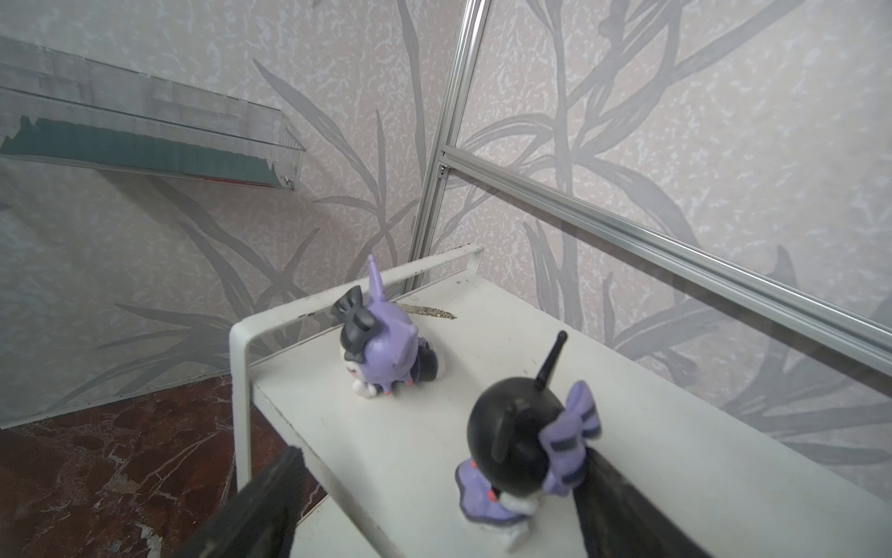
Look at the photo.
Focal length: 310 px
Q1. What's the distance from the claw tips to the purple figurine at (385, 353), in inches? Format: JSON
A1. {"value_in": 1.6}

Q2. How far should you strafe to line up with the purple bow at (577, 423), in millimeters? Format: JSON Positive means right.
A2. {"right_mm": 41}

